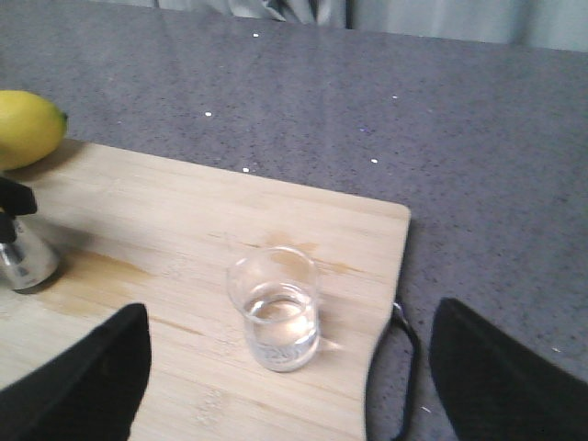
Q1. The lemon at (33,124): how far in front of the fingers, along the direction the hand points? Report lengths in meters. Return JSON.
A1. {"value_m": 0.275}

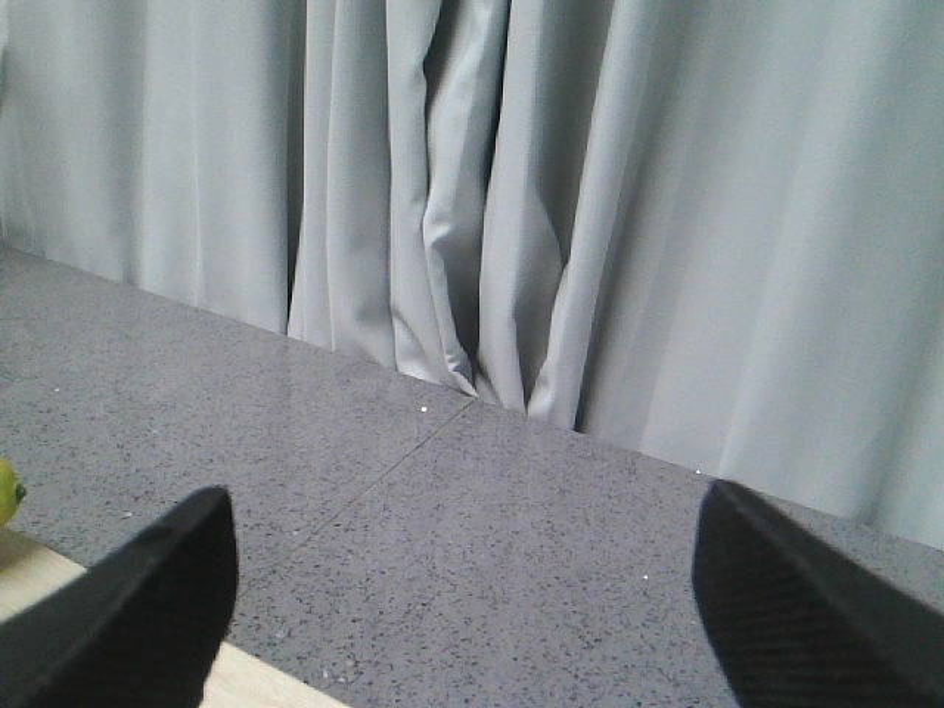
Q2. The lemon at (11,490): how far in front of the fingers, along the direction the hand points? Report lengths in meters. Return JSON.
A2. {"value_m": 0.188}

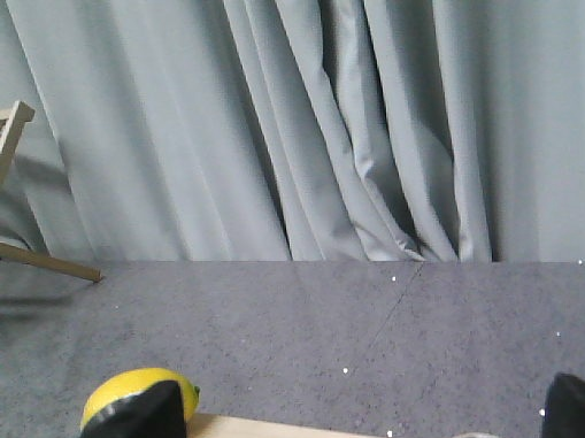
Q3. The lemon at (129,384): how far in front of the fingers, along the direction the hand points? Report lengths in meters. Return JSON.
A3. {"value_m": 0.286}

